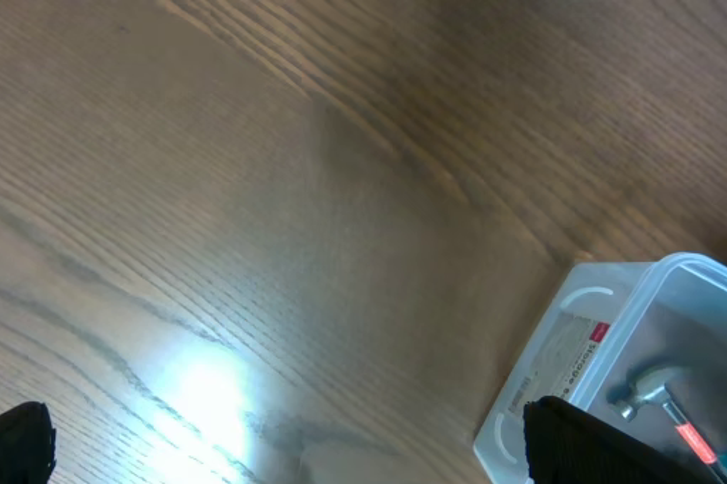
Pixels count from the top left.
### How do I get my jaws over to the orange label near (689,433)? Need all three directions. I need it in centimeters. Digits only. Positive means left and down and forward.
-28.2, 19.1, 17.4

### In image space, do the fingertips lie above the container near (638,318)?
no

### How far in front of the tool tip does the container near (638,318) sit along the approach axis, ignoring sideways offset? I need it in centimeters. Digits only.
13.5

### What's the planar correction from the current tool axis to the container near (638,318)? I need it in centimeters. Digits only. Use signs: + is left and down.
-17.8, 6.4

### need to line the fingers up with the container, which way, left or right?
right

